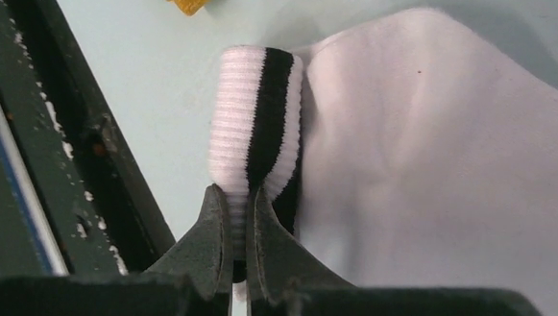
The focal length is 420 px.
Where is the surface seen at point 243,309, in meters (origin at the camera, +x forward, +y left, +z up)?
(0.070, 0.006, -0.026)

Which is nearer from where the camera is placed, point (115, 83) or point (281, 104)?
point (281, 104)

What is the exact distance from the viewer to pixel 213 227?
0.10 m

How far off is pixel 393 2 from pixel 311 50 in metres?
0.03

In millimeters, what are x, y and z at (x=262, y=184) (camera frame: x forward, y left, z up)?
(135, 6, -9)

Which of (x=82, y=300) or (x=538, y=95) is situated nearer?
(x=82, y=300)

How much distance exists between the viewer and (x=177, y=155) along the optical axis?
188mm

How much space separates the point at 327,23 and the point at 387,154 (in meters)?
0.05

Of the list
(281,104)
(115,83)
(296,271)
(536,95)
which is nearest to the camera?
(296,271)

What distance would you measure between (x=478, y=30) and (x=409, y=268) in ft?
0.25

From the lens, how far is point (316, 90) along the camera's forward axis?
13.7cm

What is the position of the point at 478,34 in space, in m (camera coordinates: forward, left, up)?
(0.126, -0.059, 0.037)

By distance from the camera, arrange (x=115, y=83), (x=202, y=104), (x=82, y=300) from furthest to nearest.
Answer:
(x=115, y=83) > (x=202, y=104) > (x=82, y=300)

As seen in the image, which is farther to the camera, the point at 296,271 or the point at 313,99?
the point at 313,99

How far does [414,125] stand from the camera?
0.13m

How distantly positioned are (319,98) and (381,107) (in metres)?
0.02

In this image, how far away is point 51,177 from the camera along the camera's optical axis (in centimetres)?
23.4

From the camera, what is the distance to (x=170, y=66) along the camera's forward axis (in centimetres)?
18.5

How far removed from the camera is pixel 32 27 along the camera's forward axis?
24.4 centimetres

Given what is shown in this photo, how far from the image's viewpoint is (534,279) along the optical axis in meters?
0.12

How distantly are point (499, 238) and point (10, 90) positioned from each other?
27.6 centimetres

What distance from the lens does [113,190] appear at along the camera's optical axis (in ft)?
0.75

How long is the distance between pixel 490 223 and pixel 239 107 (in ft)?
0.27
